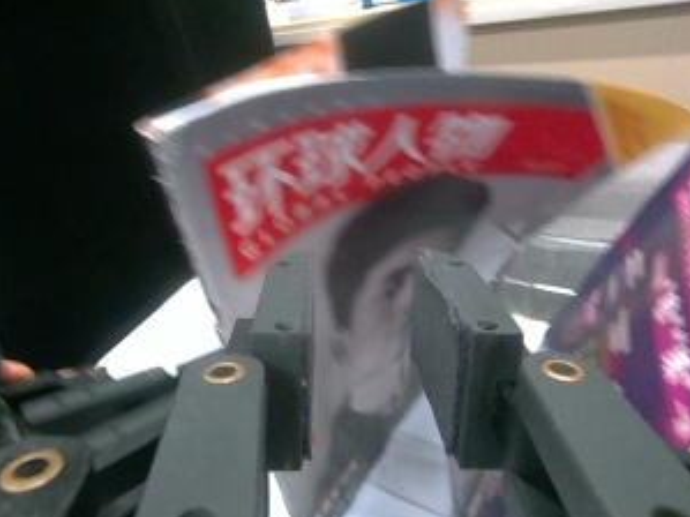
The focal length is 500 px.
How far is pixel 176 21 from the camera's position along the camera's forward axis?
4.231 feet

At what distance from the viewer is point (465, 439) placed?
0.265ft

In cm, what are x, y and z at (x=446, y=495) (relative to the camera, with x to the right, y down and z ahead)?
(6.5, 15.2, 32.5)

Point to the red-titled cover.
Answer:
(384, 151)

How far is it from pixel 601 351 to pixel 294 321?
8.03 inches

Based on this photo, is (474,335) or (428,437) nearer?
(474,335)

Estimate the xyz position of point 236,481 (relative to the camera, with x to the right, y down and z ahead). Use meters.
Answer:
(-0.011, 0.023, 0.051)

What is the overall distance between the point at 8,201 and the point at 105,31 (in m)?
0.491

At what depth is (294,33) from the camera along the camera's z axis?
5.319ft

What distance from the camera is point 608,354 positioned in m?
0.227

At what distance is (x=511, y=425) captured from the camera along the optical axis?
7.6 cm

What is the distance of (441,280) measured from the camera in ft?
0.301

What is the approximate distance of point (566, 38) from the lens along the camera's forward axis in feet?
4.294

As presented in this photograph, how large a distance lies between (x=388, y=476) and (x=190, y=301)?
1.050ft

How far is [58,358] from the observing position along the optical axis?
1.305 metres

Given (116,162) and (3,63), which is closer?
(3,63)

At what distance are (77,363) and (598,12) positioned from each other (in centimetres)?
162.9

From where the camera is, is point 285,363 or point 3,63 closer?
point 285,363
